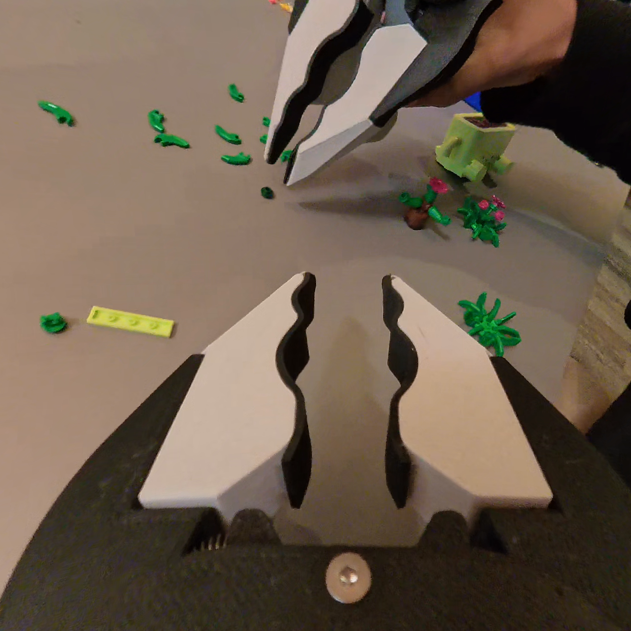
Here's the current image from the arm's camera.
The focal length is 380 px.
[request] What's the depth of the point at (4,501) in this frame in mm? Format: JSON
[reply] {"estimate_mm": 134}
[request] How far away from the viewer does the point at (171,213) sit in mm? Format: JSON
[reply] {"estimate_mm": 219}
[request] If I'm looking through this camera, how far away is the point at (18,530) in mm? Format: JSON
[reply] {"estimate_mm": 131}
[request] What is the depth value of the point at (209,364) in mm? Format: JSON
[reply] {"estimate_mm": 94}
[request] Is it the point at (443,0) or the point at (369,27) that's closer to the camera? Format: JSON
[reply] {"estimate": "point at (443,0)"}
